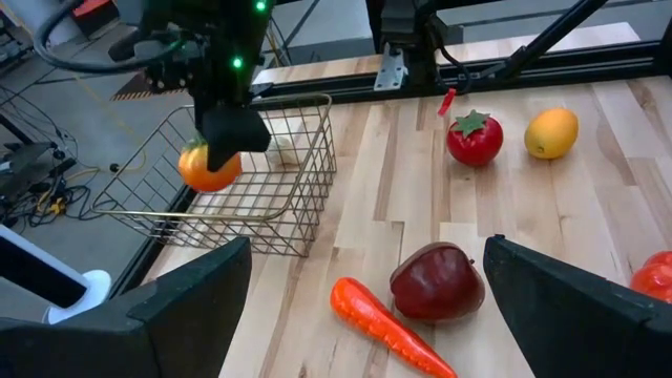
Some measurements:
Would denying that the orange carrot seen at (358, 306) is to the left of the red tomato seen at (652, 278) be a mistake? yes
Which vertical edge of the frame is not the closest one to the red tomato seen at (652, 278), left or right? left
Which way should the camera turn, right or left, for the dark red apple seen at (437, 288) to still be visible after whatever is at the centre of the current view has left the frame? right
